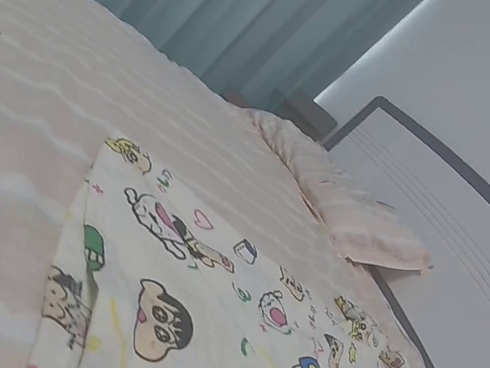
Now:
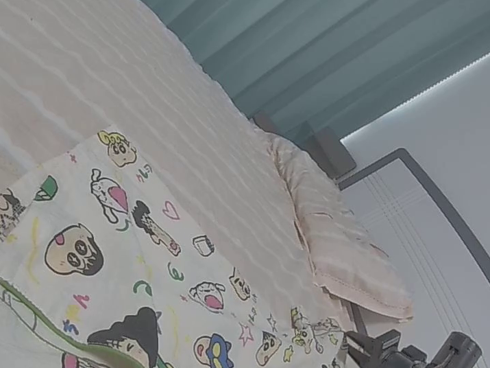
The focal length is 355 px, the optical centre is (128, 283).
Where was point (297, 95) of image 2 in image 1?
[262, 63]
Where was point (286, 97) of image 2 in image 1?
[252, 68]
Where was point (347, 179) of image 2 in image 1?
[331, 138]
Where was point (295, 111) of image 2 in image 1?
[263, 80]
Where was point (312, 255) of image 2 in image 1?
[328, 227]
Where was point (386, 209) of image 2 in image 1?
[379, 160]
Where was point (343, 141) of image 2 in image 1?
[316, 101]
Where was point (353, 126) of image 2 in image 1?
[323, 83]
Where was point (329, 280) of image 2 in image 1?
[350, 248]
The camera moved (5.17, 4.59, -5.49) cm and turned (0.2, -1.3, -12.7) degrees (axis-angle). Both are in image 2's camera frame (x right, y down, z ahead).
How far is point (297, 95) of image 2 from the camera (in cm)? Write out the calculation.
Same point in image 1: (262, 63)
Lens distortion: too large to triangulate
Estimated depth ≈ 138.2 cm
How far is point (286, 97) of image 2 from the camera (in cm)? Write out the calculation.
Same point in image 1: (252, 68)
Lens distortion: too large to triangulate
Estimated depth ≈ 139.8 cm
